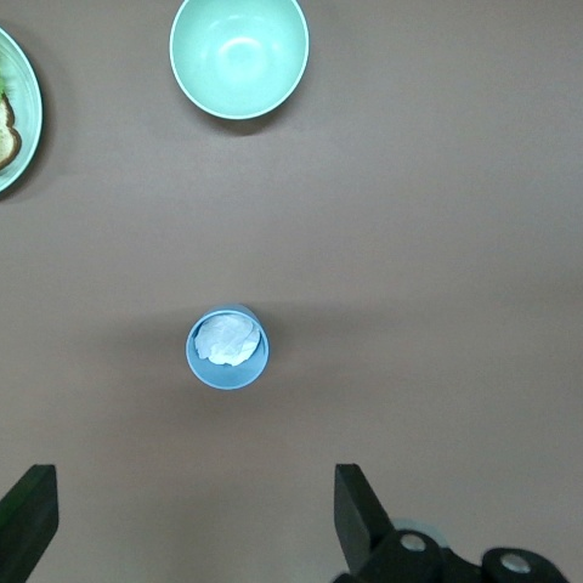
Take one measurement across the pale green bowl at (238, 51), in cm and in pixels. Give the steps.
Real size ≈ 13.5 cm
Edge pixels: (170, 59), (306, 59)
Size in pixels = 306 - 170 = 136 px
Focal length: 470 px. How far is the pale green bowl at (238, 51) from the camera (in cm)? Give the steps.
Distance = focal length * real size / size in pixels = 470 * 13.5 / 136 = 46.7 cm
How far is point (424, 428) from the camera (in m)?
0.564
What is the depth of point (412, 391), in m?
0.558
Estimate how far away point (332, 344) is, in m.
0.552
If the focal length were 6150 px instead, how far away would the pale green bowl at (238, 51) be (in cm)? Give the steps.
Distance = focal length * real size / size in pixels = 6150 * 13.5 / 136 = 610.5 cm
